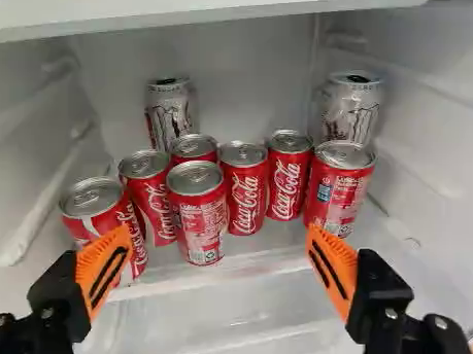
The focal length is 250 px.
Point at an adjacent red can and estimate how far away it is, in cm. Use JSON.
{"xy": [289, 180], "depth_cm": 27.4}
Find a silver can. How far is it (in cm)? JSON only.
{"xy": [169, 119], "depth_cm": 31.4}
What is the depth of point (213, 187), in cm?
21.8
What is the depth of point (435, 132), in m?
0.235
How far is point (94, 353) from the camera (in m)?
0.319
